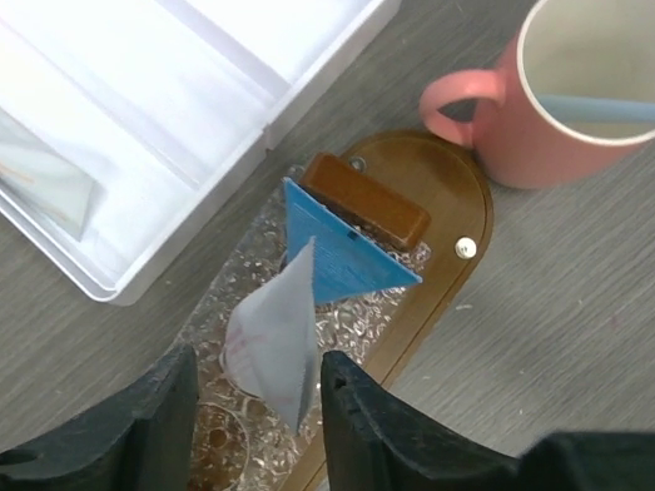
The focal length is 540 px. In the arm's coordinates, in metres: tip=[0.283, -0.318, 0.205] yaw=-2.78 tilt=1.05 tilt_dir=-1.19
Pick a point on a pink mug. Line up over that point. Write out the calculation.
Pink mug: at (610, 45)
Going straight down, the gripper lands at: (257, 362)
Error right in the image ~ 0.173 m
Error up in the image ~ 0.163 m
Image right, in the arm's axes = (cos(yaw), sin(yaw)) = (cos(-2.78), sin(-2.78)) = (-0.935, -0.354)
Image up, in the arm's axes = (-sin(yaw), cos(yaw)) = (0.354, -0.935)
Move = error right * image right + error up * image up = 0.173 * (-0.935, -0.354) + 0.163 * (0.354, -0.935) = (-0.104, -0.214) m
New position = tip + move = (0.283, -0.318) + (-0.104, -0.214) = (0.179, -0.532) m
Length of the move = sqrt((-0.104)**2 + (-0.214)**2) = 0.238 m
Already lined up (within 0.02 m)? 0.238 >= 0.02, so no
